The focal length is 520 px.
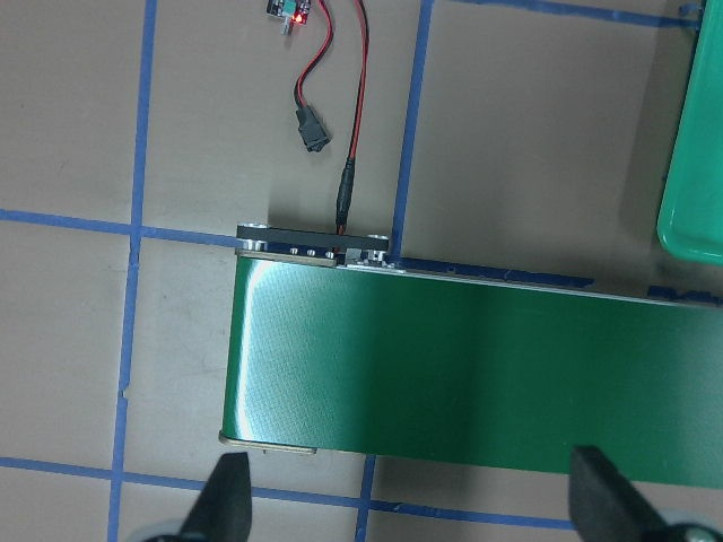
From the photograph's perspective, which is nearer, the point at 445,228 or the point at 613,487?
the point at 613,487

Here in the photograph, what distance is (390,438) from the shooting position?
0.422 m

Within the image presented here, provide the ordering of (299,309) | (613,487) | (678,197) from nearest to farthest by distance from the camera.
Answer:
(613,487) < (299,309) < (678,197)

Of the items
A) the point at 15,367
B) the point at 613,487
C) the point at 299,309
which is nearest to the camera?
the point at 613,487

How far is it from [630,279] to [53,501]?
592 millimetres

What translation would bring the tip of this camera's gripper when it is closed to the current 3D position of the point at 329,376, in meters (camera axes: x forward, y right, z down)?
(0.259, -0.041, 0.025)

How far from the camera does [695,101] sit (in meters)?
0.445

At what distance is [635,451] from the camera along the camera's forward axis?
0.425m

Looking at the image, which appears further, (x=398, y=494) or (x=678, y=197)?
(x=398, y=494)

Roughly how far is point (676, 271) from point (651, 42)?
20.7 centimetres

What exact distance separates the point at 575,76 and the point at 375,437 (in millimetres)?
359

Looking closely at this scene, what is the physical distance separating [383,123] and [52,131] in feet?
0.979

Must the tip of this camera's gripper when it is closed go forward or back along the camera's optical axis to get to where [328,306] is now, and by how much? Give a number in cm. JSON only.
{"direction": "forward", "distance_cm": 25.5}

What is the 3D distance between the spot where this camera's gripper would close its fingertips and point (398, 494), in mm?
382

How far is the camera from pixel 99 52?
46.4cm

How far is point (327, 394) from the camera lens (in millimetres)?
421

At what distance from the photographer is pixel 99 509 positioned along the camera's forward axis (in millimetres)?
510

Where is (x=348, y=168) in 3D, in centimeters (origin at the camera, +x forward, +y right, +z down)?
(47.1, -1.5, -9.4)

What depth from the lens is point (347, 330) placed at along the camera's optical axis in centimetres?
41.7

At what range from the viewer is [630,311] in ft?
1.355

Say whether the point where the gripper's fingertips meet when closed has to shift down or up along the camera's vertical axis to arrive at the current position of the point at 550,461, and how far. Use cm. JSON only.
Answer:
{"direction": "down", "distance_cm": 9.5}

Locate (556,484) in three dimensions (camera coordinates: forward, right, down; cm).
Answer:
(50.6, 18.5, 20.5)

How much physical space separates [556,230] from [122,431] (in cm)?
45.0

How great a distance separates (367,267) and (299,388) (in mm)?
112

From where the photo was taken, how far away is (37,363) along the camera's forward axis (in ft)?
1.622

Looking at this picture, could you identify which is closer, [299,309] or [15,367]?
[299,309]

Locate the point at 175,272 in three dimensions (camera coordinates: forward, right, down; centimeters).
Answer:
(48.5, -17.5, 0.0)
